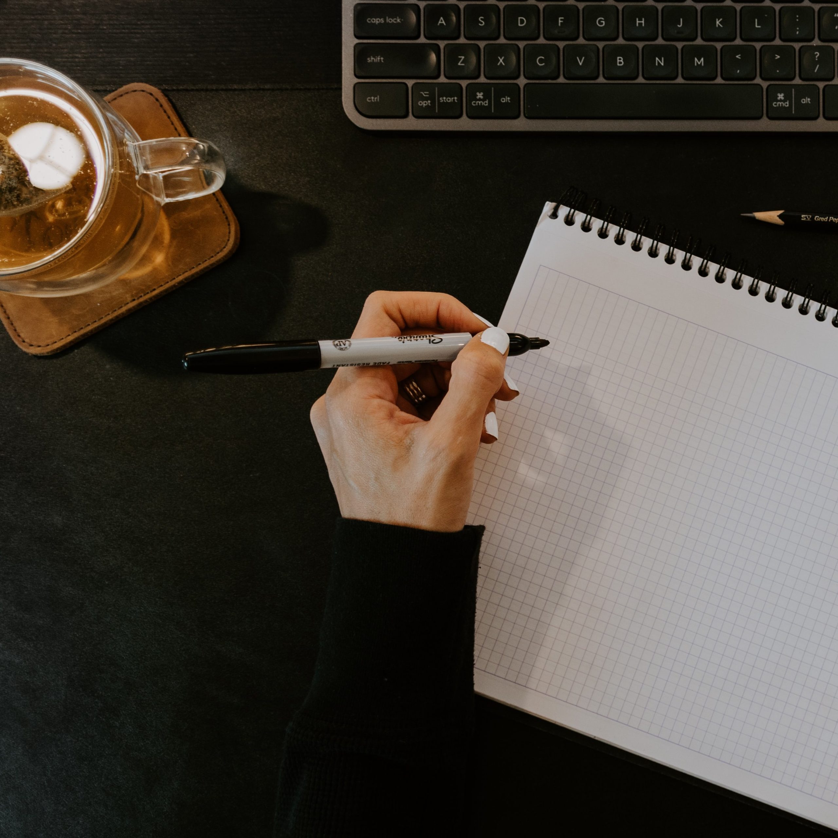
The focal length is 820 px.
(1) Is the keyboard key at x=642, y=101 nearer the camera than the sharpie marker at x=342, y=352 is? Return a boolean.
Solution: False
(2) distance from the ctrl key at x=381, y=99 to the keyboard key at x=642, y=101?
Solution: ~12.7 centimeters.
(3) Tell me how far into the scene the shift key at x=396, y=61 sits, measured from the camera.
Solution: ~39.5 centimeters.
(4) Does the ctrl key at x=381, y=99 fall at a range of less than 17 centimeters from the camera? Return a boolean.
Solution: False
